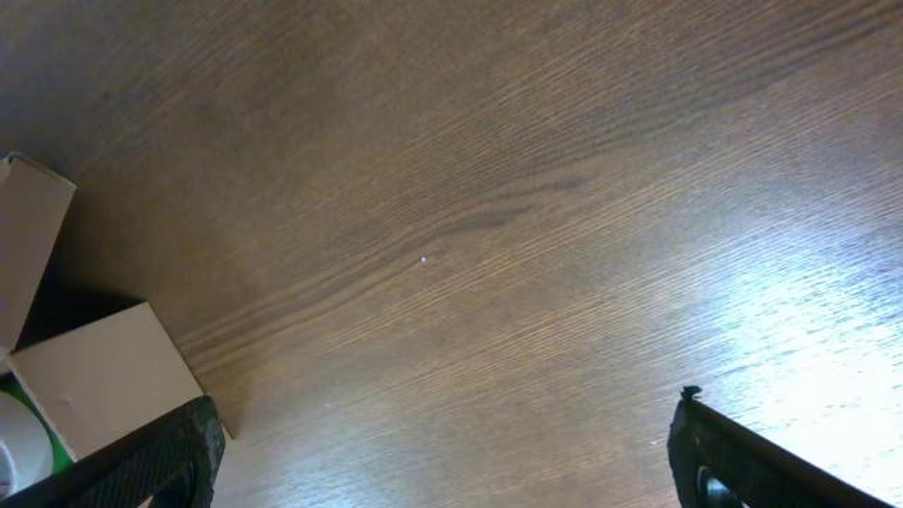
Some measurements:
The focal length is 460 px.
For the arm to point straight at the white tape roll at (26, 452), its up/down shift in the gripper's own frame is 197 mm down.
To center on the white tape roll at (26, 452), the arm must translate left.
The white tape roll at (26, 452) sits 329 mm from the camera.
